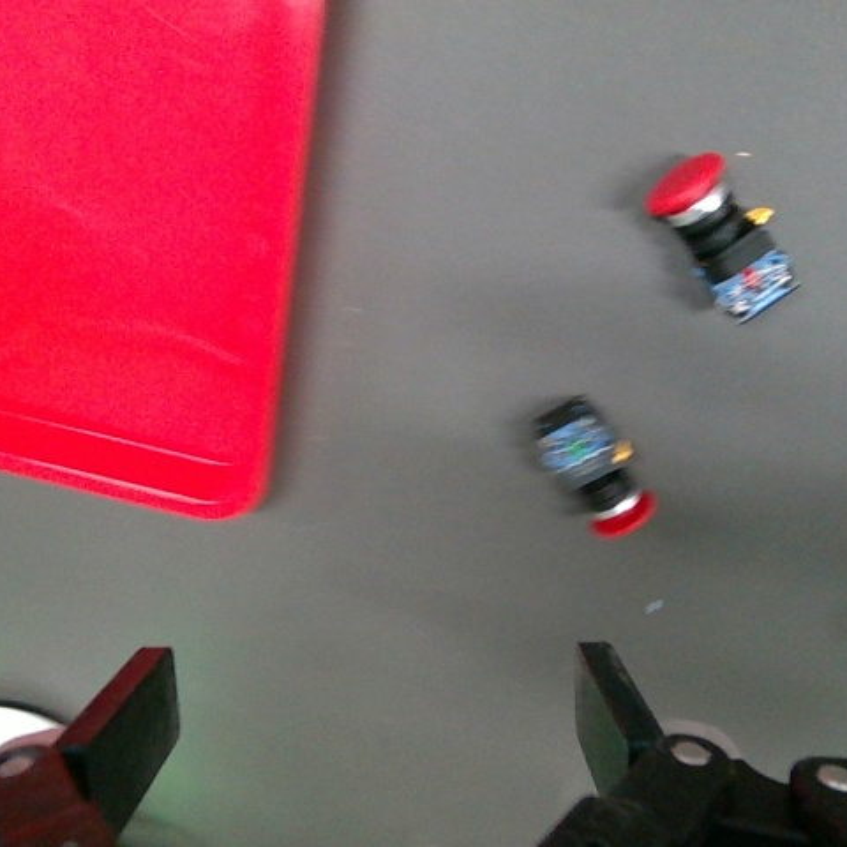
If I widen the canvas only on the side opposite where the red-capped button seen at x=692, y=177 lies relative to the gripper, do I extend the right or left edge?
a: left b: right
a
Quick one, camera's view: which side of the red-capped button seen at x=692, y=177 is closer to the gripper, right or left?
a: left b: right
a
